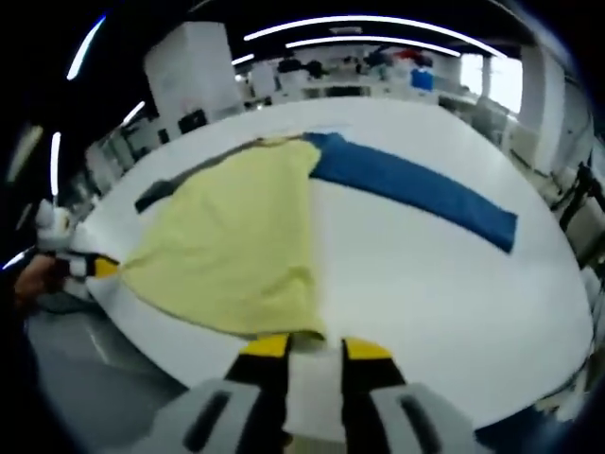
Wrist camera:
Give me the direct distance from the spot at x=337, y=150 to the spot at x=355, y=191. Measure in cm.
12.5
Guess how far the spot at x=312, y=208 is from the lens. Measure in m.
0.233
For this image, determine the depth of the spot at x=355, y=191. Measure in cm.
24.3
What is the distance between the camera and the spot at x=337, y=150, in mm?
320
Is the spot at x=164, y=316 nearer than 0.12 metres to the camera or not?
No.
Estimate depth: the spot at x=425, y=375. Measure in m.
0.099
